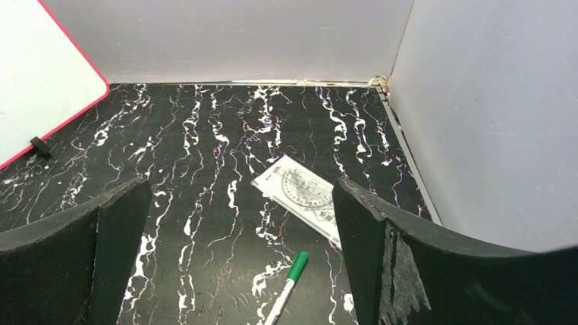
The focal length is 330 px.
Query: Is the gap between the fingertips and the marker at (302, 257) smaller than 10 centimeters?
Result: No
